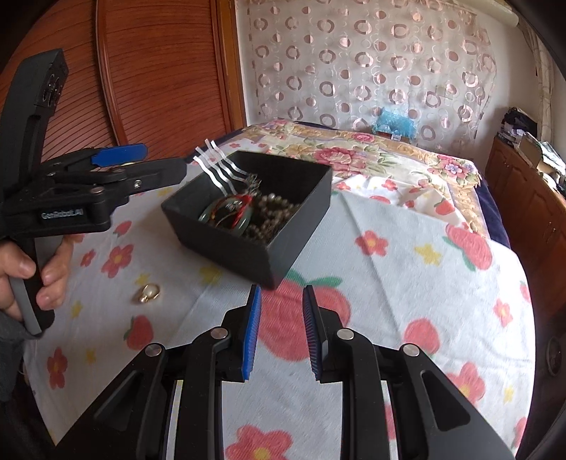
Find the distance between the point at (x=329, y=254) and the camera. 20.5 centimeters
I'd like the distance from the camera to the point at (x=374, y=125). 164.5 centimeters
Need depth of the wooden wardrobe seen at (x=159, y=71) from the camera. 65.2 centimeters
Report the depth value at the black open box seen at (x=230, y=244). 16.2 centimeters
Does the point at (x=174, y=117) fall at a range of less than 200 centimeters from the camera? yes
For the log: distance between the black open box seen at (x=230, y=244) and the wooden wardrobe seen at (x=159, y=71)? 105.0 centimeters
